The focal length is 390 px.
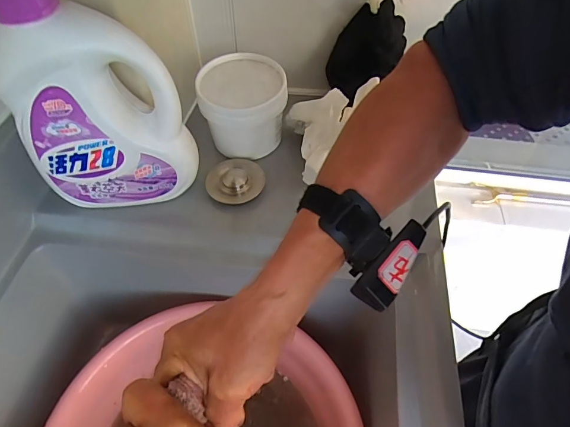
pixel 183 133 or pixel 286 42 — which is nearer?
pixel 183 133

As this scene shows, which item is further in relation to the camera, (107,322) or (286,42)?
(286,42)

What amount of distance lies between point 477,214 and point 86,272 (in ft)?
2.697

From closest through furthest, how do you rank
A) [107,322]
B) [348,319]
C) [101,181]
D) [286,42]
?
[101,181]
[348,319]
[107,322]
[286,42]

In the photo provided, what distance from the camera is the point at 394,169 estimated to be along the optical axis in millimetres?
269

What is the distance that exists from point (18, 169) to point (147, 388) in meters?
0.420

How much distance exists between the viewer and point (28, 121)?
1.400ft

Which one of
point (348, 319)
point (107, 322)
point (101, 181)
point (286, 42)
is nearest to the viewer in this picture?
point (101, 181)

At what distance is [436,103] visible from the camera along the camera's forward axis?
261mm

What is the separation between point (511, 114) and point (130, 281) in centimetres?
51.1

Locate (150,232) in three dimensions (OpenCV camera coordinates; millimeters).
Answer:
(-185, 27, 528)

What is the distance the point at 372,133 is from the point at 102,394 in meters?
0.477

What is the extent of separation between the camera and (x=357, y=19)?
21.76 inches

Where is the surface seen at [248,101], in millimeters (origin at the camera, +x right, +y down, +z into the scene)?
(-48, -150, 519)

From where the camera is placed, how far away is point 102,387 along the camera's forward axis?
0.500 m

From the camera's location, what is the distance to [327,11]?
0.626m

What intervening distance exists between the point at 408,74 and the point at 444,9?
0.362 m

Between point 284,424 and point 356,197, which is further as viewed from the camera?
point 284,424

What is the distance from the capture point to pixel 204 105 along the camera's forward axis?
53.0cm

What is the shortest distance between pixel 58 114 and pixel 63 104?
17 millimetres

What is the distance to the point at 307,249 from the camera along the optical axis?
26.9cm

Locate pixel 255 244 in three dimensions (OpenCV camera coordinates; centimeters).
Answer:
(-4.0, 4.2, 51.7)

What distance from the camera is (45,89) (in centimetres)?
39.8
